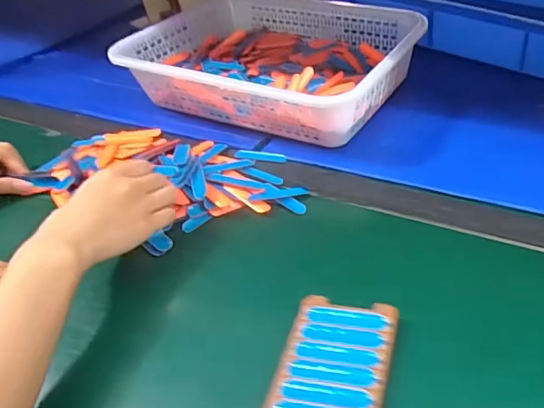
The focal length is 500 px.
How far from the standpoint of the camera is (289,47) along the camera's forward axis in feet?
2.432

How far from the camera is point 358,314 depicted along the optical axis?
1.258 feet

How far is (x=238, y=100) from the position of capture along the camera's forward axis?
0.612 m

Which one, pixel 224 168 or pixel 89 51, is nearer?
pixel 224 168

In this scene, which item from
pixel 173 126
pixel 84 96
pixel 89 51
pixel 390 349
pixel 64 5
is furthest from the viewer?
pixel 64 5

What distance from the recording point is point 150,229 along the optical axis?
0.477 m

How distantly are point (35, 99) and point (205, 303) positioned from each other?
0.491 metres

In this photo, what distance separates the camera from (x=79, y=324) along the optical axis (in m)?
0.456

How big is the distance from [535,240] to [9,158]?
55.7 cm

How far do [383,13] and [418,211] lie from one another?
342 millimetres

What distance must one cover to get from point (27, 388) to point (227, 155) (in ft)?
1.026

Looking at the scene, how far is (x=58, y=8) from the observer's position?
1265 mm

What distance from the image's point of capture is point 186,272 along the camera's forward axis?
0.481 m

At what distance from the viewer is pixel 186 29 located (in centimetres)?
78.6

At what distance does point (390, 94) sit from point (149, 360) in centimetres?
41.9

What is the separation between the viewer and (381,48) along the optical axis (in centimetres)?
70.0

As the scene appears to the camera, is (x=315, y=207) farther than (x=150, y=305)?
Yes

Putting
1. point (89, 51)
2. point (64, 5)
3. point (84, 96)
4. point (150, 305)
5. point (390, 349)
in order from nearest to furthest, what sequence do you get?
point (390, 349) < point (150, 305) < point (84, 96) < point (89, 51) < point (64, 5)

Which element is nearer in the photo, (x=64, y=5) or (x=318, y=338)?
(x=318, y=338)

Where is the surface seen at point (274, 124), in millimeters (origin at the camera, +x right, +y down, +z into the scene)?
(7, -93, 603)

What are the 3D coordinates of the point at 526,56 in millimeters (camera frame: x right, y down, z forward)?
(343, -201, 619)

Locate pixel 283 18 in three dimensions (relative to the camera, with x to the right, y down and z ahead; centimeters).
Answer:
(2.3, -28.8, 79.0)

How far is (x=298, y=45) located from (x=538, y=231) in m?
0.463
